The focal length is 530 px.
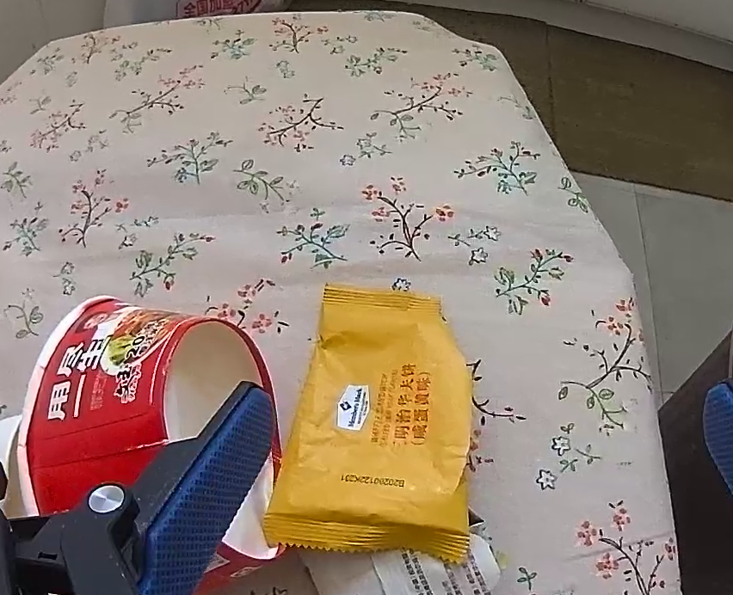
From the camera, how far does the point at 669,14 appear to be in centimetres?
73.5

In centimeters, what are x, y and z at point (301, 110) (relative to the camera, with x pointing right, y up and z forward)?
(-4.9, 12.7, 35.1)

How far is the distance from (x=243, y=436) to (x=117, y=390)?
0.08 meters

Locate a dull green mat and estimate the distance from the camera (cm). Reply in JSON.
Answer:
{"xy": [665, 110], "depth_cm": 73.6}

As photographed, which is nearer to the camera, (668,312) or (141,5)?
(668,312)

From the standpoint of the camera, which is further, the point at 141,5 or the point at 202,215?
the point at 141,5

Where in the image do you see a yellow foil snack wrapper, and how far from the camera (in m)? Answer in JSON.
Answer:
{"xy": [381, 420], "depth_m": 0.216}

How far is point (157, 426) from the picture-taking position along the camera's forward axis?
0.14 m

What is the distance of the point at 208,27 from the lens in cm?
41.3

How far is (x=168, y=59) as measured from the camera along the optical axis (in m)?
0.39

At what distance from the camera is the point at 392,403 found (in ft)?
0.72

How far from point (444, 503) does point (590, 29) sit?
93.9 centimetres

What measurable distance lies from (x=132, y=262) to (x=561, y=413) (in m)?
0.24

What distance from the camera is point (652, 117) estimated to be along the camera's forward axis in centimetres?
72.7

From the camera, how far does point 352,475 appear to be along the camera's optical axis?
0.649 ft

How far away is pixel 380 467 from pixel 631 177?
62.6 centimetres

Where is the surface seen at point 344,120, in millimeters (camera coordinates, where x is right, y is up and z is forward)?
(-18, 118, 345)

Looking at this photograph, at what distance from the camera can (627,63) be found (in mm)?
805

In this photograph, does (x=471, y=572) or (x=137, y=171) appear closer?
(x=471, y=572)
